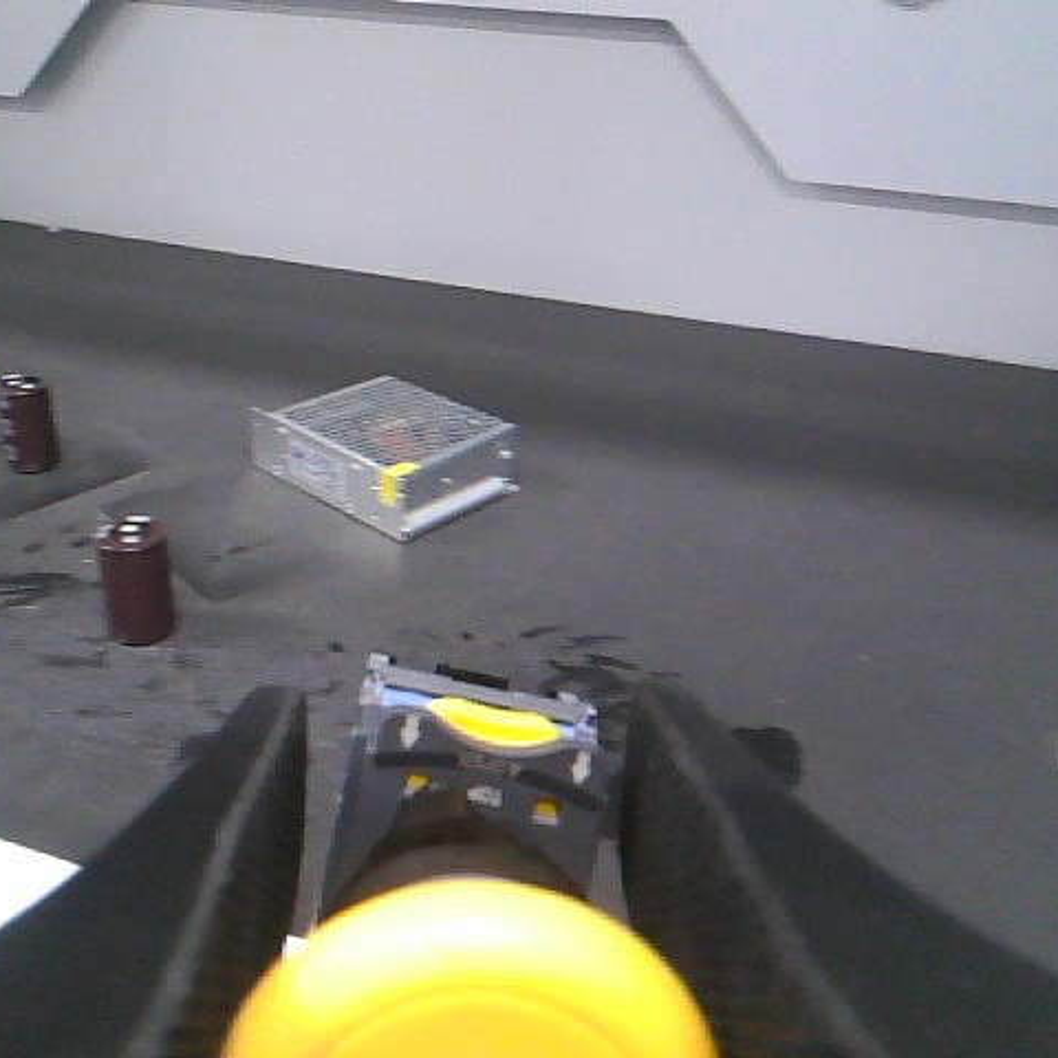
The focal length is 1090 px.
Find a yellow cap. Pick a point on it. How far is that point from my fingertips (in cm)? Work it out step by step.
Where the fingertips would meet: pixel (465, 767), depth ≈ 12.0 cm
Yellow cap: pixel (450, 968), depth ≈ 6.8 cm
Ahead = object depth − fingertip depth = 6.8 − 12.0 = -5.2 cm
Right of the fingertips ≈ -0.1 cm
Down from the fingertips ≈ -0.1 cm
Straight-line distance = √(ahead² + right² + down²) = √((-5.2)² + (-0.1)² + (-0.1)²) = 5.2 cm
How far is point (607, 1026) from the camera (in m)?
0.063
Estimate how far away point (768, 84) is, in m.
0.842
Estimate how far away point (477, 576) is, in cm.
55.9
